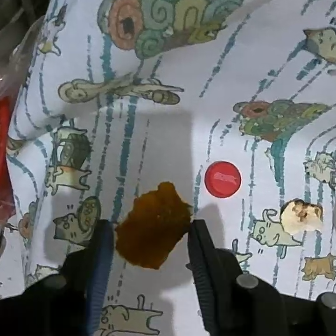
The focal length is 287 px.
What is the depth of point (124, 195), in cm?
22.2
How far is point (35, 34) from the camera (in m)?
0.298
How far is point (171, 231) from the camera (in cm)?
12.5
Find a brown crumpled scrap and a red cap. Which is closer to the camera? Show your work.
Brown crumpled scrap: at (153, 225), depth ≈ 12.5 cm
Red cap: at (222, 178), depth ≈ 23.3 cm
Comparison: 12.5 < 23.3
Closer to the camera: brown crumpled scrap
